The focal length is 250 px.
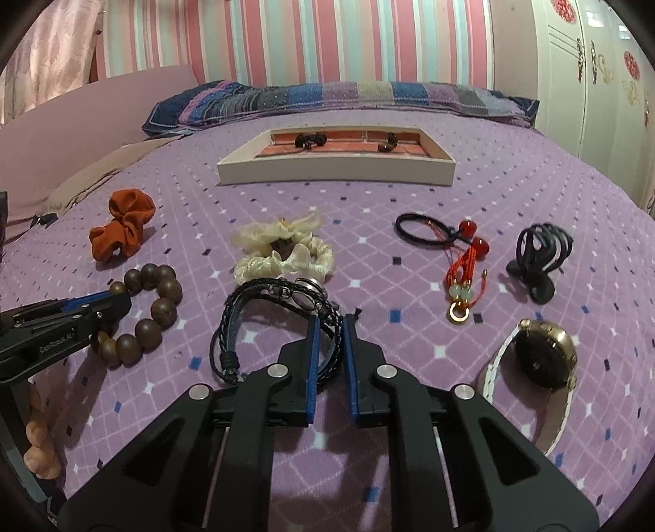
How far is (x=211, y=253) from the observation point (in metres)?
0.205

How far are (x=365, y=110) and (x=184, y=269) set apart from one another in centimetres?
101.6

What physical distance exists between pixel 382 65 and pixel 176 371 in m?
1.871

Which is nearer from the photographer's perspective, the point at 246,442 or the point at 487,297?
the point at 246,442

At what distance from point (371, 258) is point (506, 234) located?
14.1 centimetres

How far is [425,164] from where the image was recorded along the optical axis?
283 mm

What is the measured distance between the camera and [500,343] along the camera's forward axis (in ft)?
0.378

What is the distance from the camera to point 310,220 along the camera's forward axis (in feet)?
0.611

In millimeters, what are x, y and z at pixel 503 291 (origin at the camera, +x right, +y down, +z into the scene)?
(122, 22, 144)

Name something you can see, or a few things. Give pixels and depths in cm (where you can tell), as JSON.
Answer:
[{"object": "red tassel charm", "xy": [463, 278], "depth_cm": 14.3}, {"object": "black braided bracelet", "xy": [246, 303]}, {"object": "white tray", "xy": [328, 172], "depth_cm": 31.0}, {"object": "cream scrunchie", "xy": [283, 254]}, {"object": "white-strapped watch", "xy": [545, 356]}, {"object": "orange scrunchie", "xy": [123, 229], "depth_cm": 20.3}]

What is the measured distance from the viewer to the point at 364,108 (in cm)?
96.6

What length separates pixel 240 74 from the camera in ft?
4.730

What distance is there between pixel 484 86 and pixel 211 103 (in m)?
1.806

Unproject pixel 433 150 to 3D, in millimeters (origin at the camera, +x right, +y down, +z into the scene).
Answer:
(179, -185, 371)

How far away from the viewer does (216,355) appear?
12.6 cm

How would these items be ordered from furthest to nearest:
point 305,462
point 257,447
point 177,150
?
point 177,150 → point 305,462 → point 257,447

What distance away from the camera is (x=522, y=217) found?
8.67 inches

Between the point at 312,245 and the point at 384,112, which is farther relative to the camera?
the point at 384,112
